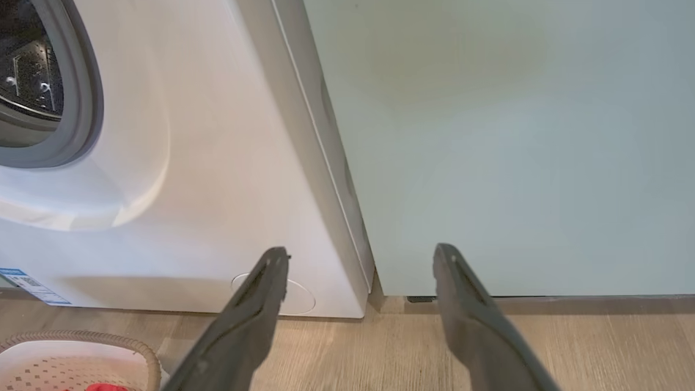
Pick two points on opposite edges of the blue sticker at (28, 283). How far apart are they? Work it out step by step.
Physical size: about 12.4 cm
Edges: (0, 267), (67, 306)
Size in pixels = sqrt((67 - 0)^2 + (306 - 267)^2) = 78 px
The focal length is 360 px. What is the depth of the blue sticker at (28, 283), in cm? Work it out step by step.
Depth = focal length * physical size / size in pixels = 360 * 12.4 / 78 = 57.2 cm
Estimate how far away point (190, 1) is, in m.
0.21
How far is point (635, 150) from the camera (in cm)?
25.4
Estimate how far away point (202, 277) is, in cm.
46.8
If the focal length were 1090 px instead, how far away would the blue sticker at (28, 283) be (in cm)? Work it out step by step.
Depth = focal length * physical size / size in pixels = 1090 * 12.4 / 78 = 173.3 cm
